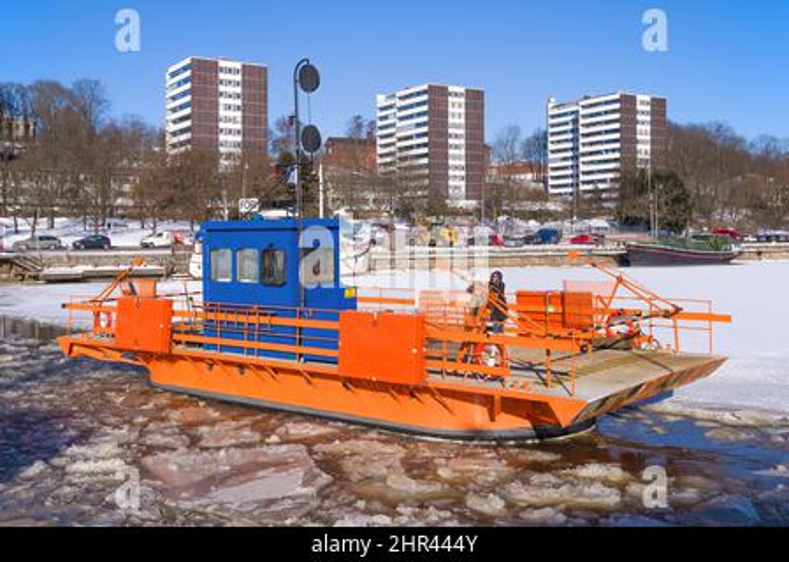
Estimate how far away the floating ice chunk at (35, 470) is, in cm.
1023.4
